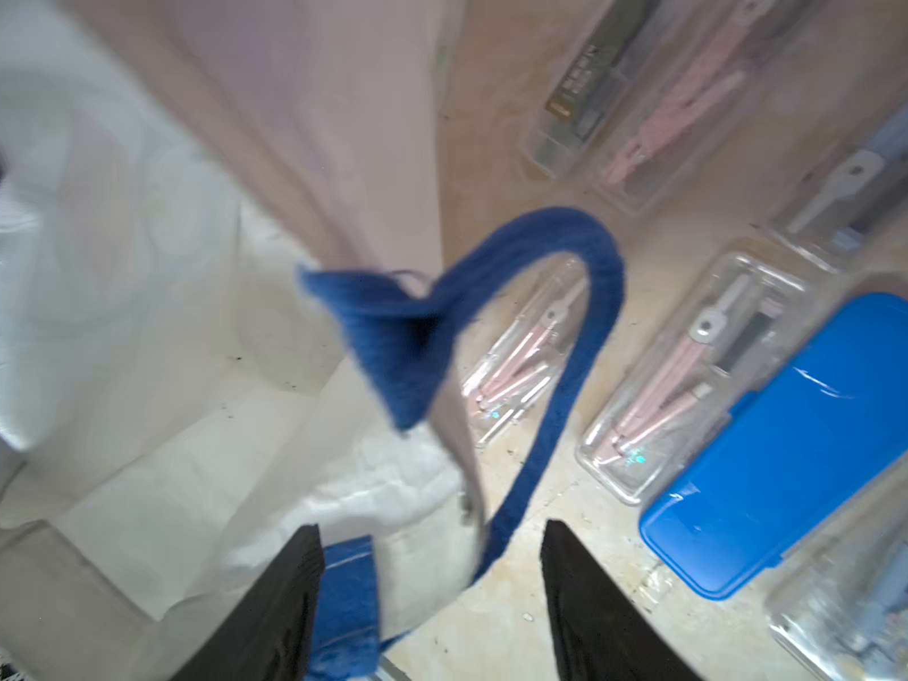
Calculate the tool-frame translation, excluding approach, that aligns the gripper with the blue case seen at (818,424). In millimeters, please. 186 millimeters right; 26 millimeters down.
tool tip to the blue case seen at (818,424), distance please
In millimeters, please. Approximately 204 millimeters.
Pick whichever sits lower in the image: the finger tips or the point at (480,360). The finger tips.
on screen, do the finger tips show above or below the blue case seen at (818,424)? Below.
